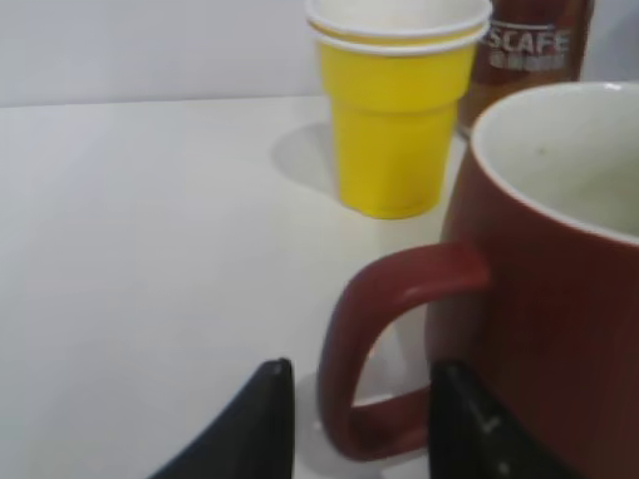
### Find the red cup. Give the pixel, then the depth in cm.
(598, 336), 11 cm

